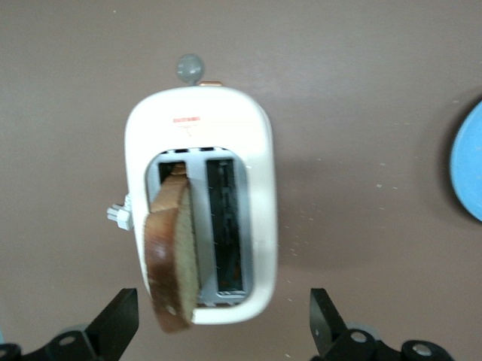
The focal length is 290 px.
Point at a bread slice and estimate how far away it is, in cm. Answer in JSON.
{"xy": [169, 256], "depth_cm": 18.2}
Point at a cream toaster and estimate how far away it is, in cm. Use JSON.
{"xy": [199, 135], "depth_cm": 23.7}
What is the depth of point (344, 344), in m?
0.100
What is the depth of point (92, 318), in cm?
47.4
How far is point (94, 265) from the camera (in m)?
0.452
